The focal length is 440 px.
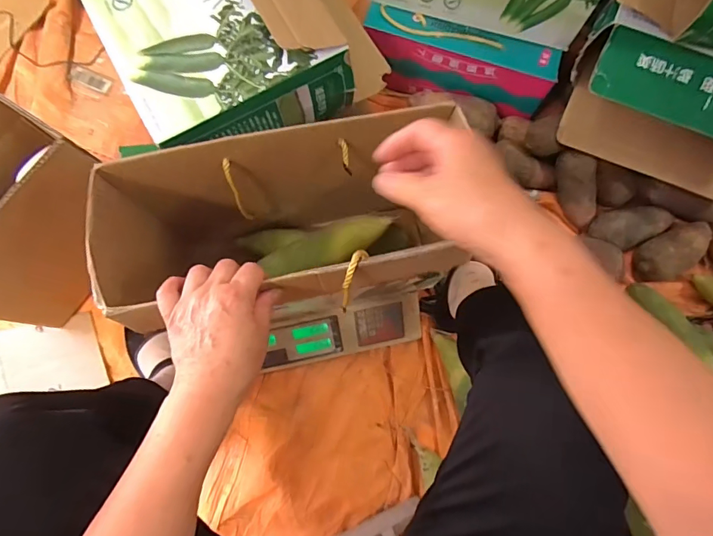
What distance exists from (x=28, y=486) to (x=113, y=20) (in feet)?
1.80

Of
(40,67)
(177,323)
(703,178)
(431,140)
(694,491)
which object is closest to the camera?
(694,491)

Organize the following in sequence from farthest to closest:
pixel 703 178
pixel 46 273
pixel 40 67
pixel 40 67, pixel 703 178, pixel 46 273

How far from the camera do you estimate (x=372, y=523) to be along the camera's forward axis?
2.192 feet

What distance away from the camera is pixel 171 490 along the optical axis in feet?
0.95

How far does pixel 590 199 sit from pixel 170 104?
0.69 m

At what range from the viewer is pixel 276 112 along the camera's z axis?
1.901 feet

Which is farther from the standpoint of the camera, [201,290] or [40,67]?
[40,67]

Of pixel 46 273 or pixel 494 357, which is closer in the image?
pixel 494 357

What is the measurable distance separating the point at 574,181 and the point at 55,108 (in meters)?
0.95

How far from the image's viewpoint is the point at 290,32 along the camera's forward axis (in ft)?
1.70

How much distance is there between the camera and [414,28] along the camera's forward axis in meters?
0.74

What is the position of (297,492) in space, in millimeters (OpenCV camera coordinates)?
(-90, 342, 663)

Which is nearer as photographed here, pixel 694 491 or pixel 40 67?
pixel 694 491

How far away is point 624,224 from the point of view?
2.455ft

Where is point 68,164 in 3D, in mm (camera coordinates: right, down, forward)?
(-366, -132, 554)

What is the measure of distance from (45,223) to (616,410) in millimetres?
664

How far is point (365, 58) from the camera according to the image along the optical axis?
0.70 metres

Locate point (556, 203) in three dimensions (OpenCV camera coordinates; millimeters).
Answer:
(366, -118, 800)

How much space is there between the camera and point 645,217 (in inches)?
30.19

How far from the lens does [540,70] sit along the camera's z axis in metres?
0.73

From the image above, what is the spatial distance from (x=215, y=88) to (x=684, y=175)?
724mm

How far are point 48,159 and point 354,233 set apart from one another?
15.00 inches
